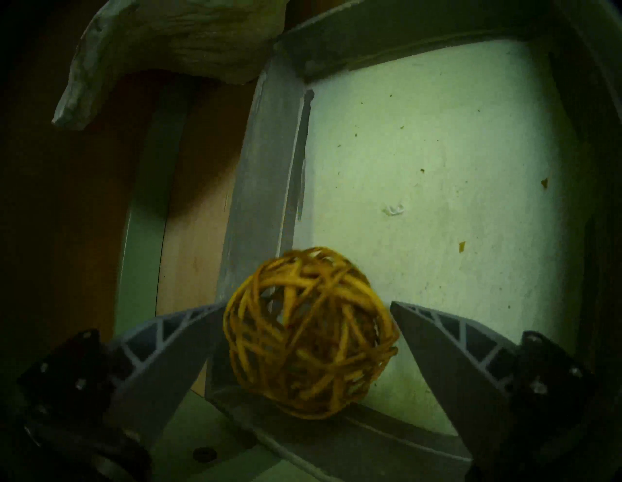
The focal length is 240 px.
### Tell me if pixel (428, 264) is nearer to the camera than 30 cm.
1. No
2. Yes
2.

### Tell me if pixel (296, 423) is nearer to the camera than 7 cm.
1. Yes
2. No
2.

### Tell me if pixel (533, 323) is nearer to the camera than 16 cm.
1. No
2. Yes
2.

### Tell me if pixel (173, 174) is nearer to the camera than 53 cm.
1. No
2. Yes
2.

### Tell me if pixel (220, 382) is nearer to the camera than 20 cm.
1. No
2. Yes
2.

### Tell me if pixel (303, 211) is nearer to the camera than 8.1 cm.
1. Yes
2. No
2.

